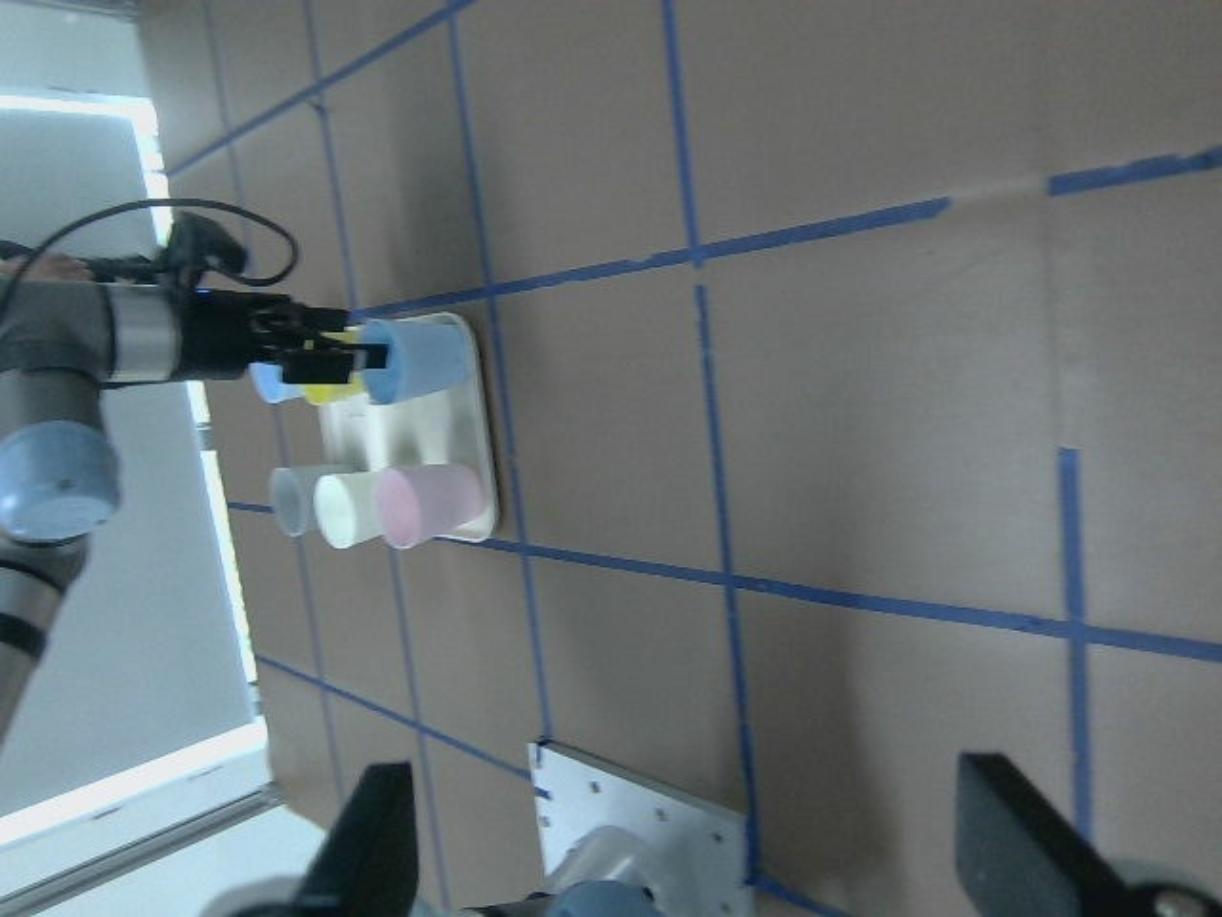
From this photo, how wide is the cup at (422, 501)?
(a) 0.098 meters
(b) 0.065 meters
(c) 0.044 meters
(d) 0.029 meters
b
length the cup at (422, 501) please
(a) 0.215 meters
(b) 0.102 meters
b
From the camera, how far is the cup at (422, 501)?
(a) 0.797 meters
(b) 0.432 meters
a
